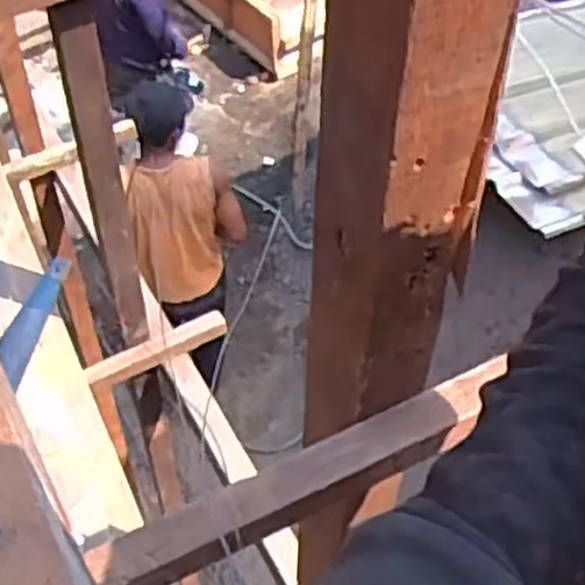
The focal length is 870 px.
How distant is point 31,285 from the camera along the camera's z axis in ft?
5.282

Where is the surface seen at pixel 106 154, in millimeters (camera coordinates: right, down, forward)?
(-264, -197, 1214)

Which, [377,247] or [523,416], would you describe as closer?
[523,416]

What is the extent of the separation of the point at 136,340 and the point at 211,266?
1.363 m

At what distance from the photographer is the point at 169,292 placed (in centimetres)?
286.2

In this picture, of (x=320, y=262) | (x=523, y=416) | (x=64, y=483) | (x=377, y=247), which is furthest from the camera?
(x=64, y=483)

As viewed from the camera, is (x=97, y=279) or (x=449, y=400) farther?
(x=97, y=279)

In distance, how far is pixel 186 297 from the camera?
2.888 meters

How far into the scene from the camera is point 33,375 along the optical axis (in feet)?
4.868

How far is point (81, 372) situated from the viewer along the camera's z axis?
1.501 meters

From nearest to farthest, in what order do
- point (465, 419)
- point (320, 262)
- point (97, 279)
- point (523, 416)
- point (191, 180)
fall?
point (523, 416), point (320, 262), point (465, 419), point (97, 279), point (191, 180)

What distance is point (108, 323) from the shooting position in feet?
7.008

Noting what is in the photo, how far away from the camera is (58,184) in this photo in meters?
1.879

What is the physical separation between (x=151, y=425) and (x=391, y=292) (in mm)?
1426

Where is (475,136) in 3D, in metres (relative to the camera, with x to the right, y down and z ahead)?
(0.085, -0.073, 0.413)

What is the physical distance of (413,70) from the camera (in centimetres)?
36.1

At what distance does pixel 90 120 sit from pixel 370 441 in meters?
0.737

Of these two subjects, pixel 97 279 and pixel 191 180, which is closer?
pixel 97 279

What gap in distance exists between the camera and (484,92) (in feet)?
1.287

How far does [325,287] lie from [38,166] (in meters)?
1.487

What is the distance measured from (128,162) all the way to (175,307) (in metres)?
0.552

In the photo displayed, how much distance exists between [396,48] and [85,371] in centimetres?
124.3

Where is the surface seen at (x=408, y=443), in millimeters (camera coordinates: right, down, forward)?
(75, 98, 572)
